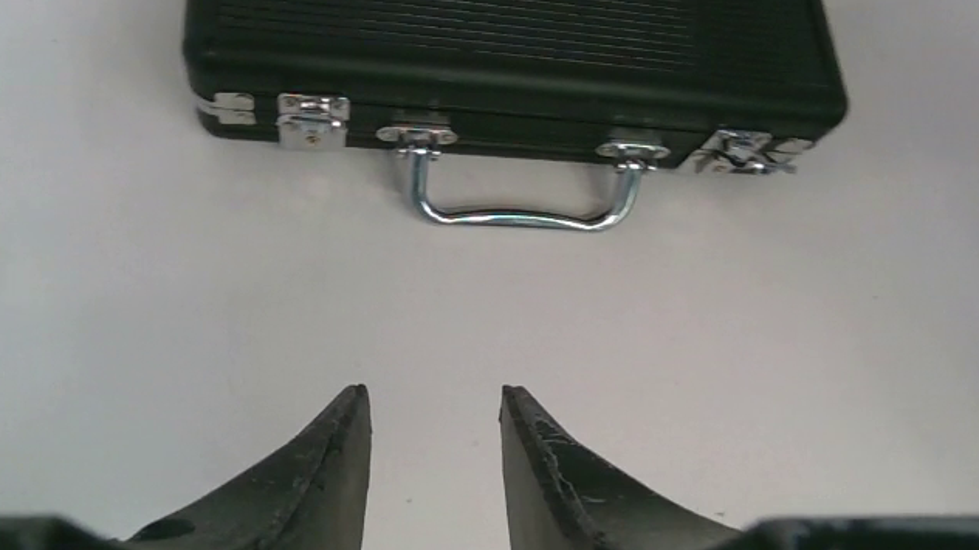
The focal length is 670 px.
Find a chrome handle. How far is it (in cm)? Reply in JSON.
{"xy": [417, 141], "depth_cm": 30.3}
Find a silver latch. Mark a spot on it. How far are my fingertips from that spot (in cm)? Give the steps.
Where the fingertips would meet: at (434, 403), depth ~ 14.9 cm
Silver latch: at (313, 115), depth ~ 28.6 cm
Ahead = object depth - fingertip depth = 28.6 - 14.9 = 13.7 cm
Right of the fingertips ~ -5.4 cm
Down from the fingertips ~ -10.7 cm
Distance = sqrt(ahead**2 + right**2 + down**2) = sqrt(13.7**2 + (-5.4)**2 + (-10.7)**2) = 18.2 cm
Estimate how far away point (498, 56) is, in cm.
28.5
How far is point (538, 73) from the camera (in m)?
0.28
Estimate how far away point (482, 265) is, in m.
0.32
